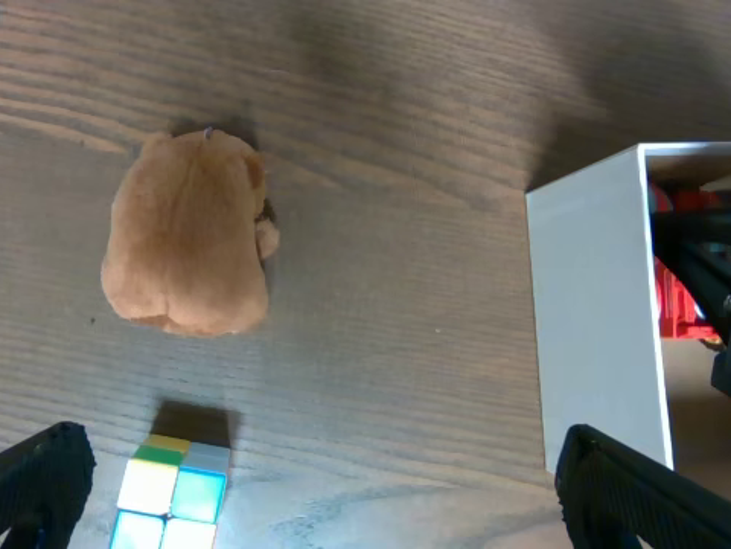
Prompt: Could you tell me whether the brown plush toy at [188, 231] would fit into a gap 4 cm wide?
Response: No

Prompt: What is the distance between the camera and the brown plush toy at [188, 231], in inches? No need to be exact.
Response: 9 in

